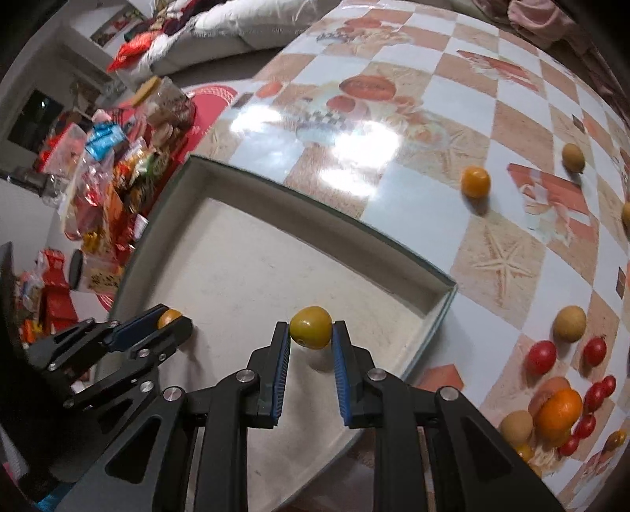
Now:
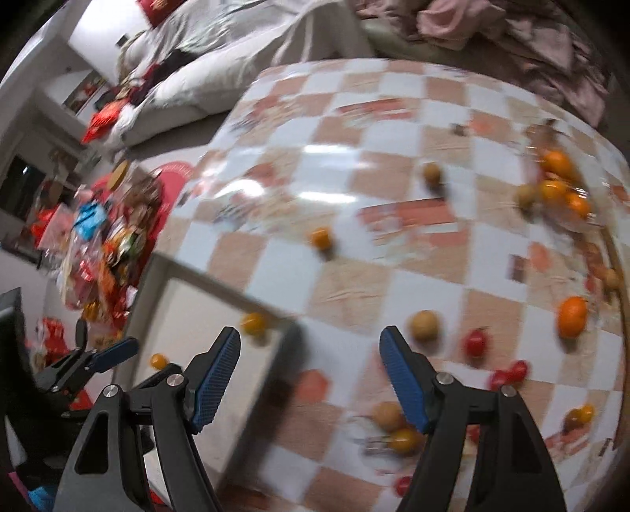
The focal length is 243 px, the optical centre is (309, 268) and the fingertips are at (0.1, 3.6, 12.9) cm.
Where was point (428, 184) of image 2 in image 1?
[565, 165]
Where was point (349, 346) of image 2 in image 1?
[497, 337]
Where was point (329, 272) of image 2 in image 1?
[482, 231]
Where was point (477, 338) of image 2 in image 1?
[598, 347]
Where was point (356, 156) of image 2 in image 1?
[494, 105]
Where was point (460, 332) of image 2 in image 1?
[585, 336]
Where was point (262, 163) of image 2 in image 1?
[371, 75]
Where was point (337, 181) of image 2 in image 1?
[478, 123]
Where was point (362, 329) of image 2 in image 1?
[514, 316]
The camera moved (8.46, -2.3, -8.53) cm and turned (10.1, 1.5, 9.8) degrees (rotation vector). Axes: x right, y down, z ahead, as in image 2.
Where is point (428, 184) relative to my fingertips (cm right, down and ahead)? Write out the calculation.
Same point in image 1: (565, 165)
Lens distortion: too large to triangulate
Estimated depth ≈ 20.5 cm
Right of the camera ≈ 11.6 cm
Down from the camera ≈ -8.2 cm
From the fingertips = (right, down, depth) − fingertips = (11.6, -8.2, 20.5) − (0.1, 3.6, 12.9) = (11.5, -11.8, 7.6) cm
If I closed now, would that point be between the fingertips? no
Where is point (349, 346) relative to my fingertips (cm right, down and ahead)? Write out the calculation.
Same point in image 1: (497, 337)
Lens distortion: too large to triangulate
Estimated depth ≈ 19.2 cm
Right of the camera ≈ 3.3 cm
Down from the camera ≈ 6.5 cm
From the fingertips = (right, down, depth) − fingertips = (3.3, 6.5, 19.2) − (0.1, 3.6, 12.9) = (3.2, 2.9, 6.3) cm
If I closed now, would that point be between the fingertips? no
